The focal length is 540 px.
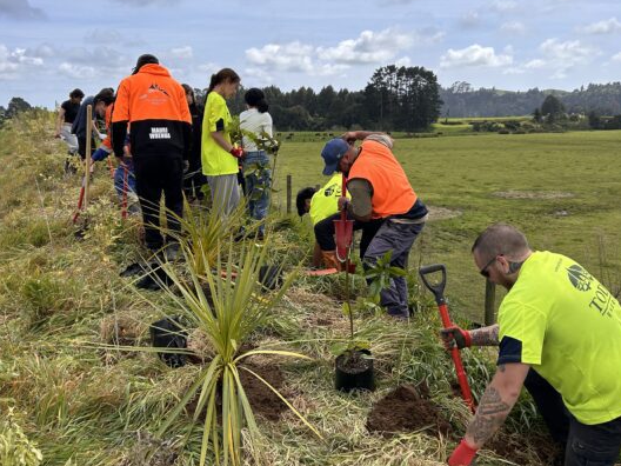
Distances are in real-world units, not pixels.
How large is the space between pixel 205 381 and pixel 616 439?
76.0 inches

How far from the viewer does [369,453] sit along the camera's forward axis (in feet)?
8.19

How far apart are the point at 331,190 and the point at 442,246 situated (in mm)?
7707

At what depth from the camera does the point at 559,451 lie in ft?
9.35

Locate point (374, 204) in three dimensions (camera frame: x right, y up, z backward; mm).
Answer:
(528, 239, -4448)

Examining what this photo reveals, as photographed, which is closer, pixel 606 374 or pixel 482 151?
pixel 606 374

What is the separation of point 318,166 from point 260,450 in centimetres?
2422

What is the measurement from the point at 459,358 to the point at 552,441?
0.65 meters

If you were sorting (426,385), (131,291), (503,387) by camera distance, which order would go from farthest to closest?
(131,291), (426,385), (503,387)

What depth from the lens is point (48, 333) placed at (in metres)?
3.70

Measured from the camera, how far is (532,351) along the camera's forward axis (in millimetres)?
2301

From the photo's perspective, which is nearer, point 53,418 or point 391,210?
point 53,418

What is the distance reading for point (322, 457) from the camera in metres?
2.49

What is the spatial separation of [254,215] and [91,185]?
10.9 ft

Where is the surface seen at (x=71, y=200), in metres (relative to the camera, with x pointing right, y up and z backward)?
(-3.35, 0.46, -7.62)

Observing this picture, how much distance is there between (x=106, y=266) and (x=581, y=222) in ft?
45.3

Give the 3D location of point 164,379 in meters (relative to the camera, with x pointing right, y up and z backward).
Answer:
(-0.81, -0.81, -3.02)

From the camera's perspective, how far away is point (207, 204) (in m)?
5.99

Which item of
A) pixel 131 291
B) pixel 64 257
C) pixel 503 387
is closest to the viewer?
pixel 503 387

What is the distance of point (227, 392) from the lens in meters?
2.61

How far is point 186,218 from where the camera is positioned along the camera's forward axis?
4579 millimetres

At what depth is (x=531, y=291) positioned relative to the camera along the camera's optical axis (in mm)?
2387

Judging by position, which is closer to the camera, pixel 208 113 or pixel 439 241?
pixel 208 113
